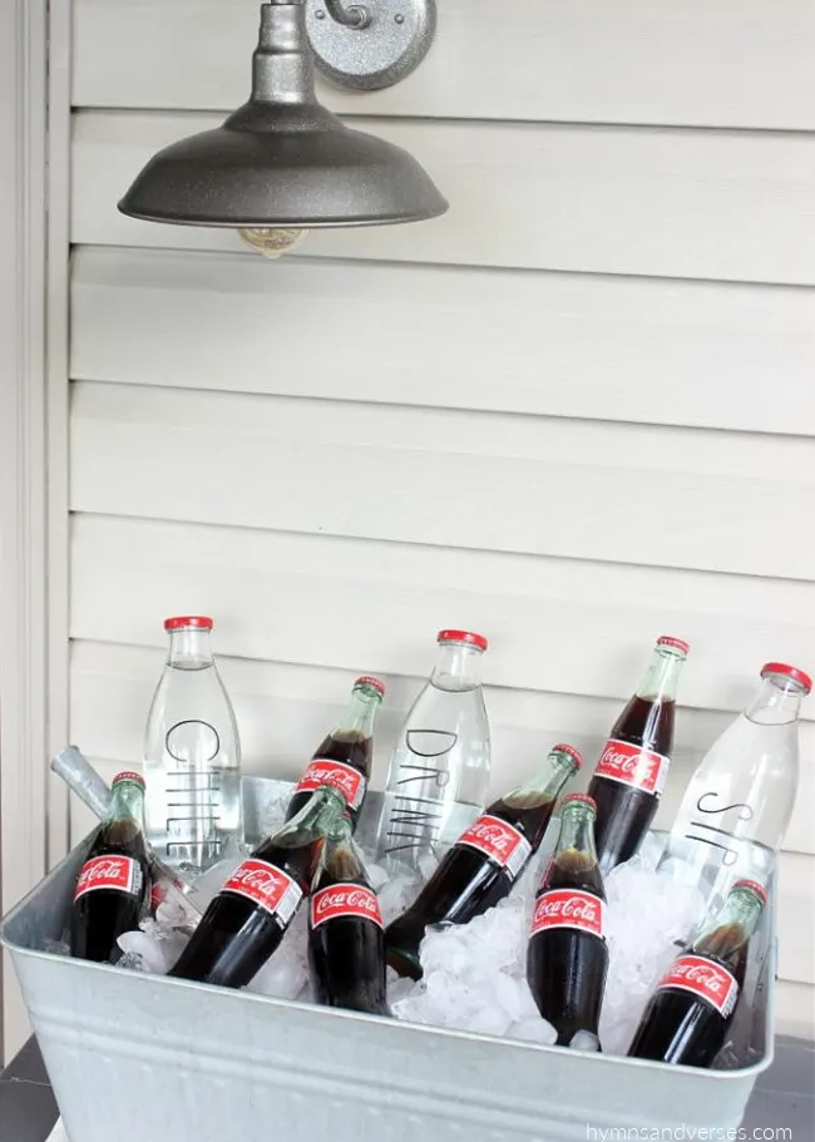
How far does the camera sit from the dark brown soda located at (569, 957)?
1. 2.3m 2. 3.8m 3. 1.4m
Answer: 3.
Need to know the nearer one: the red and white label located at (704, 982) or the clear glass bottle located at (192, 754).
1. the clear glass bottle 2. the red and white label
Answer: 2.
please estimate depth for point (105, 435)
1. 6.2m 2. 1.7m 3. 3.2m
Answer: 2.
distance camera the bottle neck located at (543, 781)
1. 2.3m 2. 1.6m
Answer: 2.
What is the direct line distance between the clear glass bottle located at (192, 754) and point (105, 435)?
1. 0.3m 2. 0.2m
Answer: 1.
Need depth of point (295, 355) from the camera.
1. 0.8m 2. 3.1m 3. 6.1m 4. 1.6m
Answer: 4.
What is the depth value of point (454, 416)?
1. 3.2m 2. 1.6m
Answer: 2.
